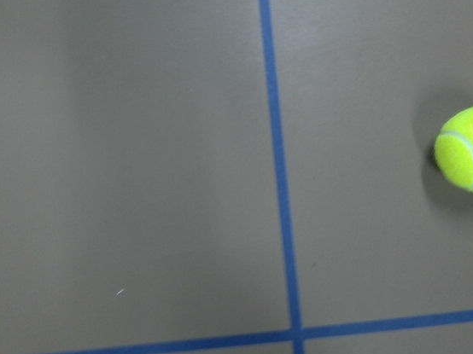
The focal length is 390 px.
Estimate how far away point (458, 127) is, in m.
0.311
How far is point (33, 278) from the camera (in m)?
0.366
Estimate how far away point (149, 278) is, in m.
0.360
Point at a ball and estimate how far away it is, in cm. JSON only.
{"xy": [470, 140], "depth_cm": 29.8}
